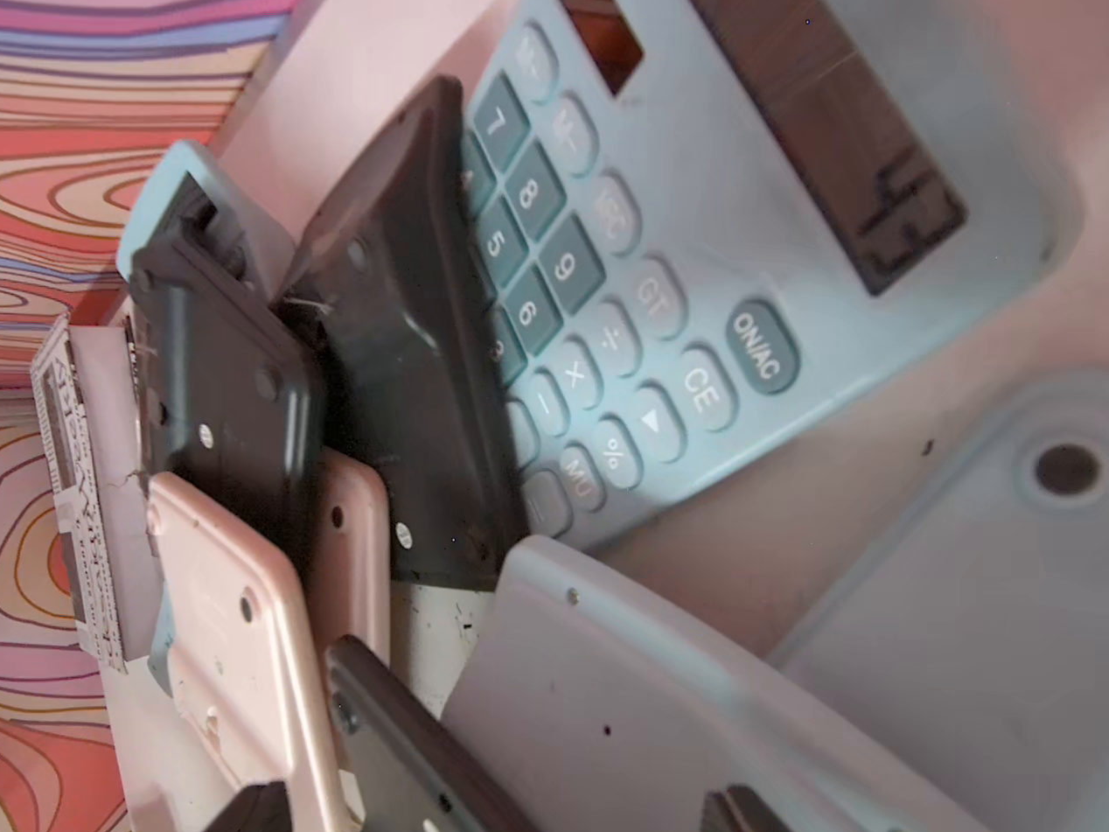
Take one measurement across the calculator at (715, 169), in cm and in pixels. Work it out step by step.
True size ≈ 11.2 cm
Endpoints: (493, 301), (967, 21)
Size in pixels = √((967 - 493)² + (301 - 21)²) = 551 px
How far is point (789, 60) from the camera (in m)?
0.098
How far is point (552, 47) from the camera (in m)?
0.141
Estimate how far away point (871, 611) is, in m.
0.130
